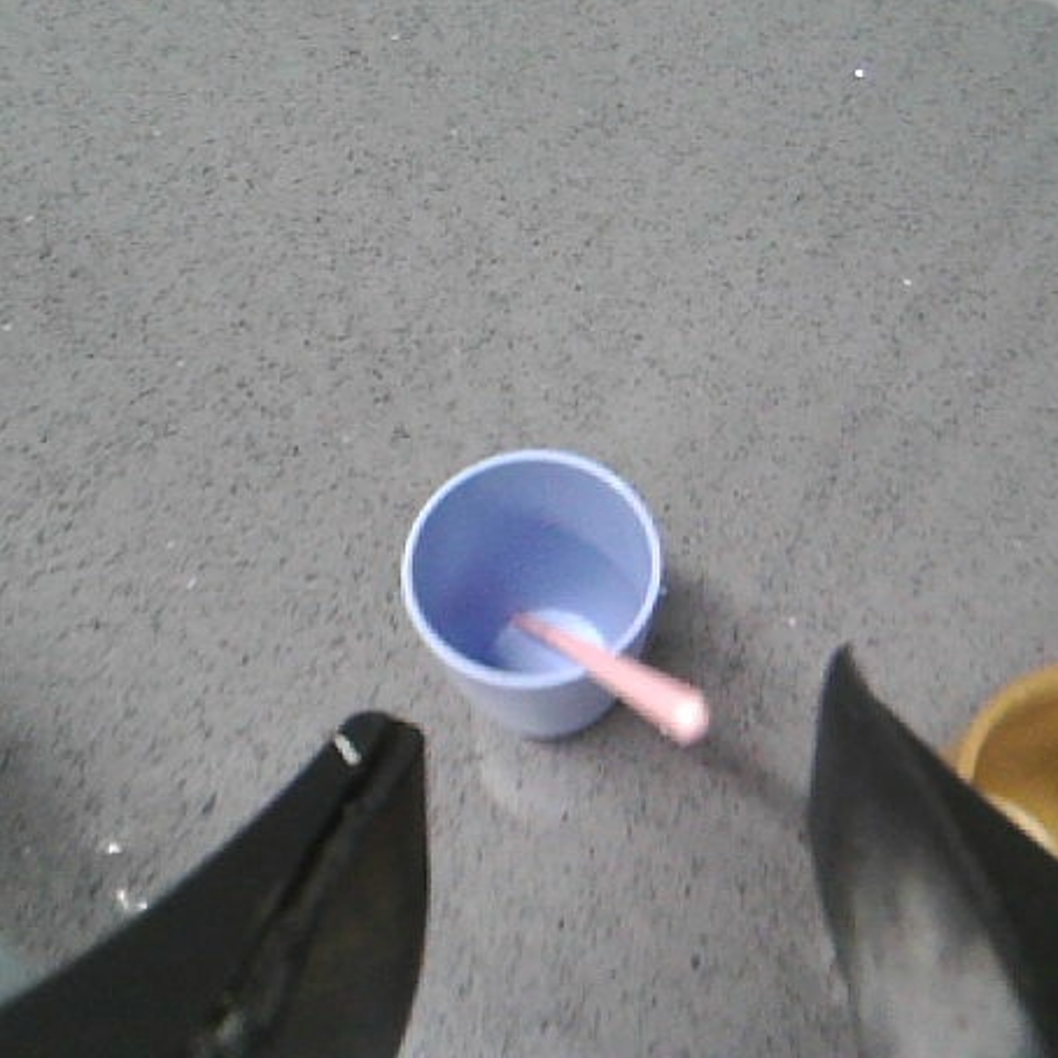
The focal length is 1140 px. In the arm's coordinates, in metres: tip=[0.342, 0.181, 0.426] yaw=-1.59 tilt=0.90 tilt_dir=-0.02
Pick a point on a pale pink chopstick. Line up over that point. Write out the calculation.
Pale pink chopstick: pixel (660, 697)
Spot straight below the gripper: (621, 1056)
Error right in the image ≈ 0.010 m
Error up in the image ≈ 0.054 m
Image right, in the arm's axes = (cos(yaw), sin(yaw)) = (cos(-1.59), sin(-1.59)) = (-0.019, -1.000)
Image up, in the arm's axes = (-sin(yaw), cos(yaw)) = (1.000, -0.019)
Move = error right * image right + error up * image up = 0.010 * (-0.019, -1.000) + 0.054 * (1.000, -0.019) = (0.054, -0.011) m
Goal = tip + move = (0.342, 0.181) + (0.054, -0.011) = (0.396, 0.170) m
Distance to move = sqrt(0.054^2 + (-0.011)^2) = 0.055 m
Lined up before moving (within 0.02 m)? 0.055 >= 0.02, so no
